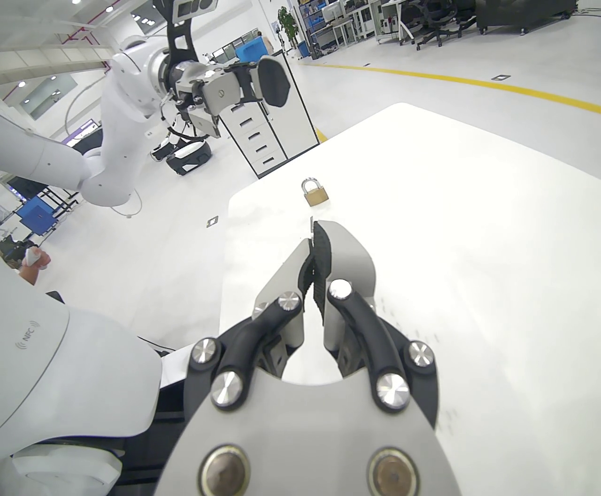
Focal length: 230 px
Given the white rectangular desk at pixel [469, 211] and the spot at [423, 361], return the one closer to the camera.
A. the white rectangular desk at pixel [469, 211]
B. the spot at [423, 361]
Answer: B
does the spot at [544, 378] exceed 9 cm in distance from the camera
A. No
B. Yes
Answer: B
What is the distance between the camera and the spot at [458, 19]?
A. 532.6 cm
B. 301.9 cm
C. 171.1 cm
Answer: B
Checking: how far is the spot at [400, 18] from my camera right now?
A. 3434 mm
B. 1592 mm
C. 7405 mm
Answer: A
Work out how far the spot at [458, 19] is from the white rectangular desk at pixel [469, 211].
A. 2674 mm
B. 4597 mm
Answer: B
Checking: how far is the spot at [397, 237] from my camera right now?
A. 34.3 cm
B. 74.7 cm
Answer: A
